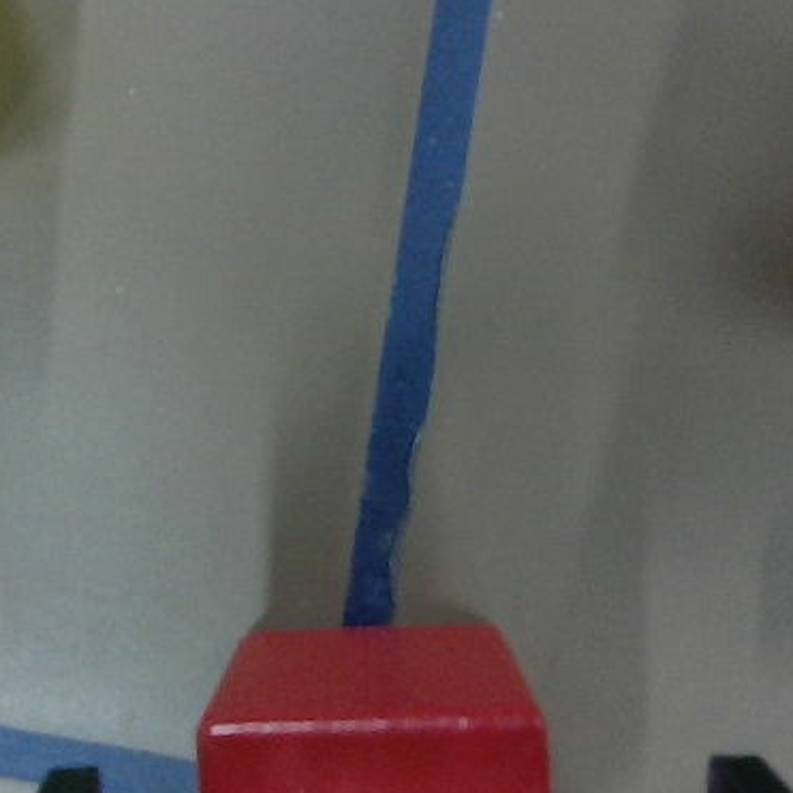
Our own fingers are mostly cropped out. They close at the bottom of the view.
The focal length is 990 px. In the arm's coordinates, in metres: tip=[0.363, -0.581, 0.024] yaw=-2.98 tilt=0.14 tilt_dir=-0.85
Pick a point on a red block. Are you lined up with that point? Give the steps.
Red block: pixel (375, 757)
Where the gripper would land: (398, 783)
Offset right in the image ~ -0.003 m
Offset up in the image ~ 0.011 m
Image right, in the arm's axes = (cos(yaw), sin(yaw)) = (cos(-2.98), sin(-2.98)) = (-0.987, -0.161)
Image up, in the arm's axes = (-sin(yaw), cos(yaw)) = (0.161, -0.987)
Move = offset right * image right + offset up * image up = -0.003 * (-0.987, -0.161) + 0.011 * (0.161, -0.987) = (0.005, -0.010) m
New position = tip + move = (0.363, -0.581) + (0.005, -0.010) = (0.368, -0.591) m
Distance to move = sqrt(0.005**2 + (-0.010)**2) = 0.011 m
Lined up (within 0.02 m)? 0.011 < 0.02, so yes
